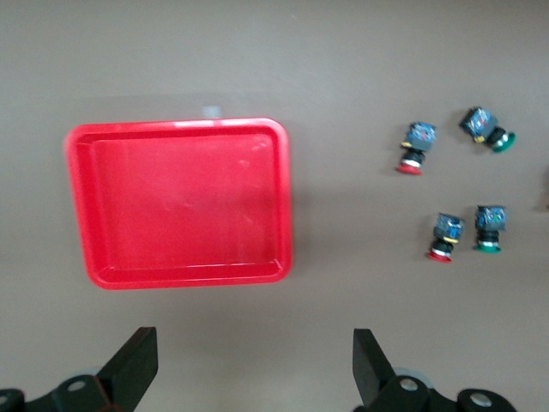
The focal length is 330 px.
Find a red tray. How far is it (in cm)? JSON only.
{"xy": [184, 205], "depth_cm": 54.1}
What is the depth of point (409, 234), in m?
0.569
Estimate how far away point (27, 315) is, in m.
0.572
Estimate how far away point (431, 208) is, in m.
0.561
